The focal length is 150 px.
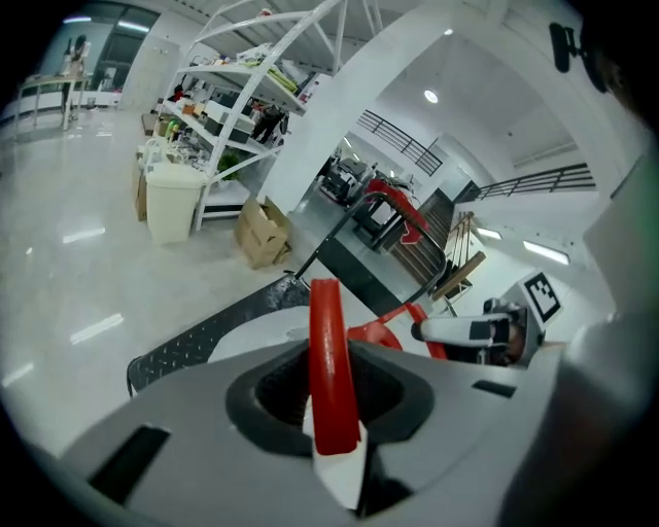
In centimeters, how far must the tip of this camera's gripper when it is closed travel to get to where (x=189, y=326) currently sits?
76.3

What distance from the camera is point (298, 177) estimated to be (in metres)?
1.022

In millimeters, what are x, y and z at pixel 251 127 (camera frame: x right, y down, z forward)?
(-454, -831, 709)

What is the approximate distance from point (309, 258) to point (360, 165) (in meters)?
3.129

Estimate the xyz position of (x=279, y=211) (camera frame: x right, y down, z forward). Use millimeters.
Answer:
(-307, -339, 966)

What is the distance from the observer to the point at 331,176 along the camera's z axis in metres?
2.919

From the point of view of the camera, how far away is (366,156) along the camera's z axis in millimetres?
6221

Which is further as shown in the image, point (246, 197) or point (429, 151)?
point (429, 151)

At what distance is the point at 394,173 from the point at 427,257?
5.005m

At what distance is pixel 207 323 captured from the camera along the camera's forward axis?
46.3 cm

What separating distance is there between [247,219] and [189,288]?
0.558 meters

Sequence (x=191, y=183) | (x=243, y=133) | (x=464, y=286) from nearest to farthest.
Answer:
(x=191, y=183), (x=243, y=133), (x=464, y=286)

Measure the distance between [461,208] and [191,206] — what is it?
654.4 cm

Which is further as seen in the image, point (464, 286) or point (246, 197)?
point (464, 286)

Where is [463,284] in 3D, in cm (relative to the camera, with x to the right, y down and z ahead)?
(279.3, 43.8, 253.3)

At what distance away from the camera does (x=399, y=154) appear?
520.7cm

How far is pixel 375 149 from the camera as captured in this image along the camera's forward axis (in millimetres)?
5593

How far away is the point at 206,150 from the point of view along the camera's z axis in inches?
45.35

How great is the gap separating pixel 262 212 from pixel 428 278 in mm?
3212

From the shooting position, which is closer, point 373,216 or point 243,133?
point 243,133

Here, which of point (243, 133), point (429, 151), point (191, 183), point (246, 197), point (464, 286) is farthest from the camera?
point (429, 151)

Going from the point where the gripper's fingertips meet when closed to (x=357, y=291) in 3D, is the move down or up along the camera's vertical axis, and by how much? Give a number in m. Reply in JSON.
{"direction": "down", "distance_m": 0.086}

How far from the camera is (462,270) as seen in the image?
225.1 cm

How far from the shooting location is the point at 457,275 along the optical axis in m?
2.306

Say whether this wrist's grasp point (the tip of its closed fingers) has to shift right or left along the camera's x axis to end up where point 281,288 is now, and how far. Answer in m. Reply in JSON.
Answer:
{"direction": "left", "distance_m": 0.245}

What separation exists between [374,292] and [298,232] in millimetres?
799

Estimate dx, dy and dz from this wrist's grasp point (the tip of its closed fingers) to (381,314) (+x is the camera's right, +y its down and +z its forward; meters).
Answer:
(0.262, 0.199, 0.607)
